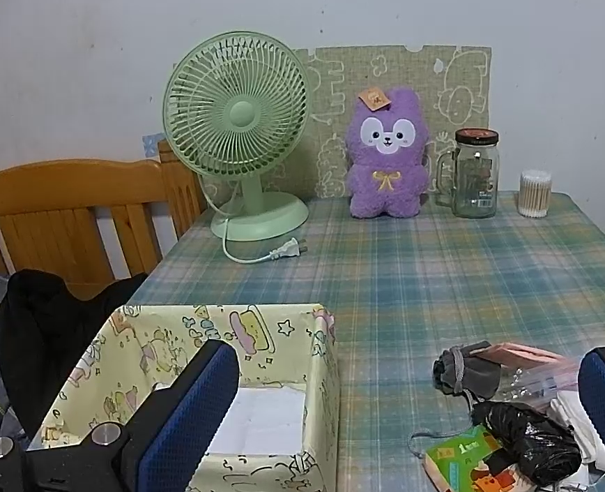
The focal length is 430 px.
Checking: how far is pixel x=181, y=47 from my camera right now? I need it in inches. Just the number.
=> 28.8
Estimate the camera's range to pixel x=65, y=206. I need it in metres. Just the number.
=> 0.899
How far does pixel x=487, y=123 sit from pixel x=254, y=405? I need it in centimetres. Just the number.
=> 62.3
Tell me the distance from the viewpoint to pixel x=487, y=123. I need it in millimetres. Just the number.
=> 702
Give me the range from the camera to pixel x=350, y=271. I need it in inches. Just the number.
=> 22.4
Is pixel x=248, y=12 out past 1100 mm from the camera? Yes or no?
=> No.
